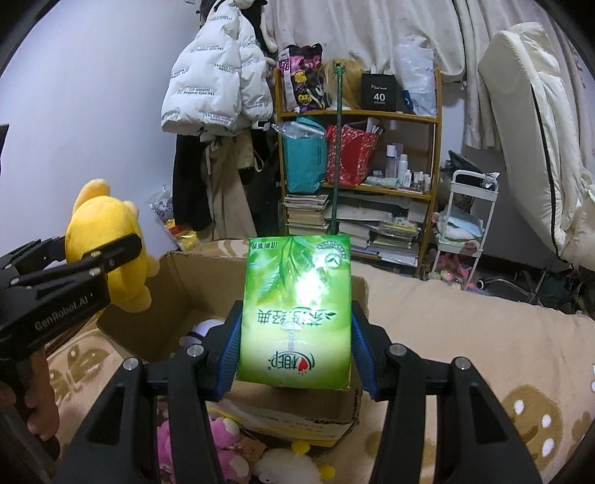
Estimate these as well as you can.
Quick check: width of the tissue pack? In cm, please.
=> 5.1 centimetres
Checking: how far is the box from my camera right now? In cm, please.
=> 28.5 centimetres
